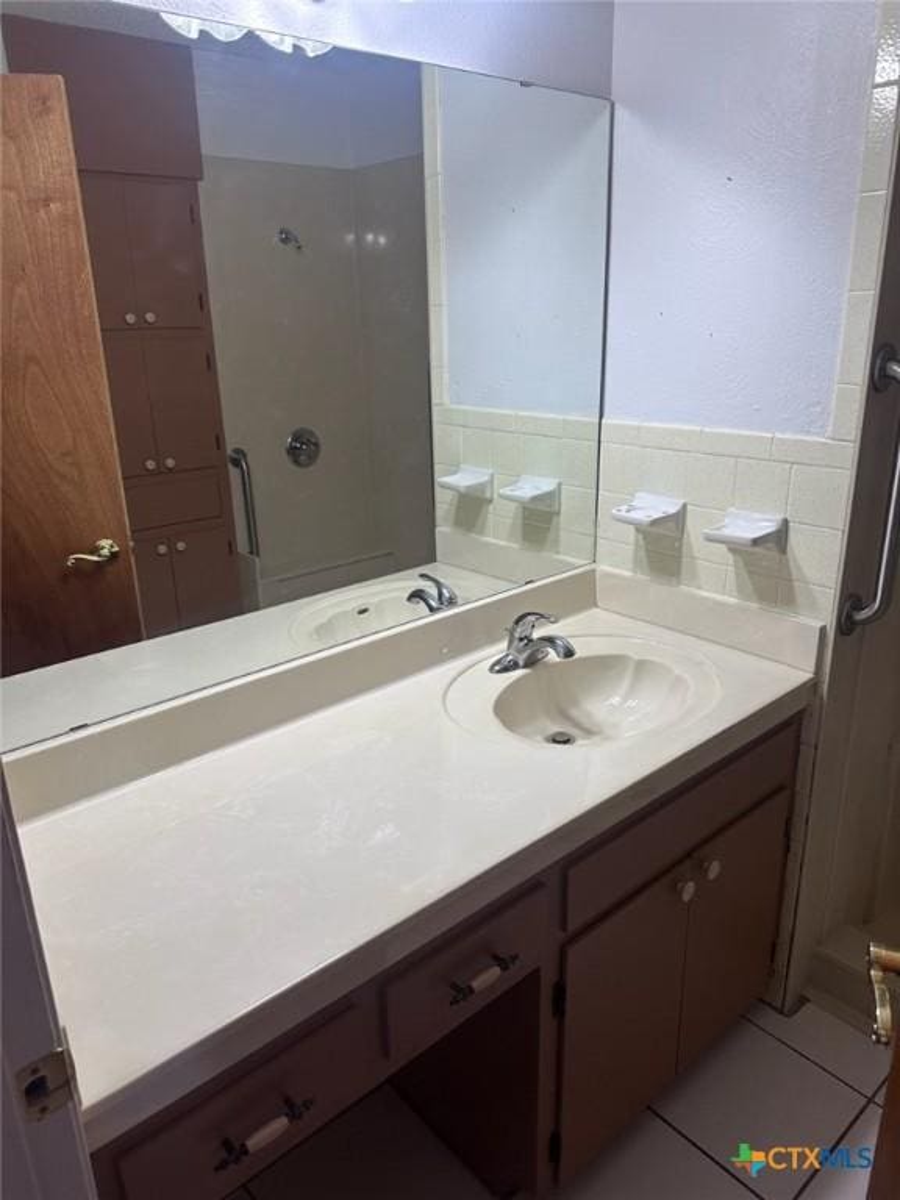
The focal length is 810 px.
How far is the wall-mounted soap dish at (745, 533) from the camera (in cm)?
146.3
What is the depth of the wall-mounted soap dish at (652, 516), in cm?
162.6
